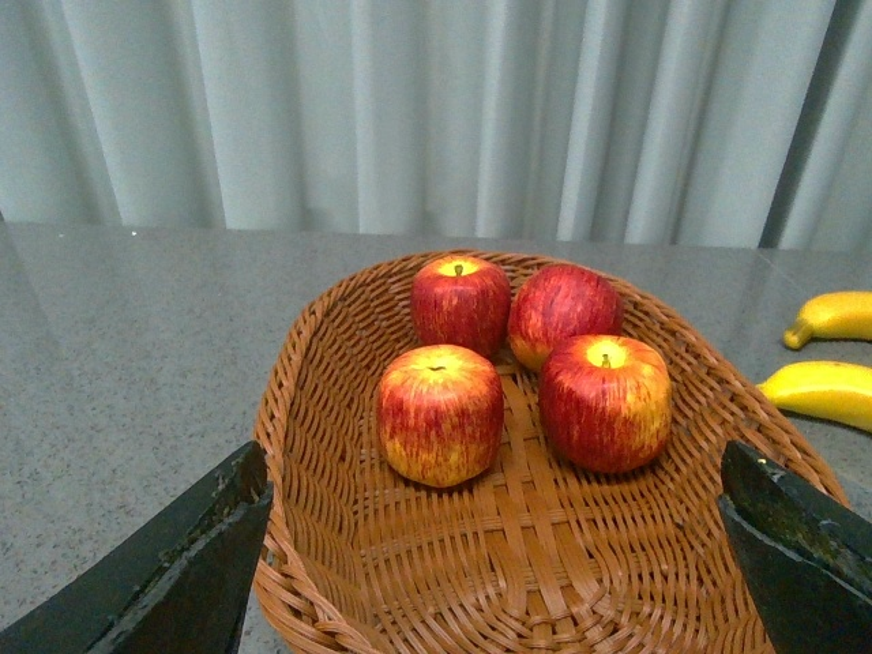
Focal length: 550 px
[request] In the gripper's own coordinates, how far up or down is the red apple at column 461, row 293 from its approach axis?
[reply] 7.7 centimetres down
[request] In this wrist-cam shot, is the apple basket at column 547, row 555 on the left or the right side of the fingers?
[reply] Right
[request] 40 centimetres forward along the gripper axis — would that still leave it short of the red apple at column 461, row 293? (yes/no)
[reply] No
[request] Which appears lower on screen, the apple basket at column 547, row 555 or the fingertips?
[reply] The apple basket at column 547, row 555
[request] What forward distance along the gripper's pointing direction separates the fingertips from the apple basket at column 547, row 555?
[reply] 8.7 centimetres
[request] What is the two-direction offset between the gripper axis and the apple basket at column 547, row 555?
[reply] 4.2 centimetres right / 14.2 centimetres down
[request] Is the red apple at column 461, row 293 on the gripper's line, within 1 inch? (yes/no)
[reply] No
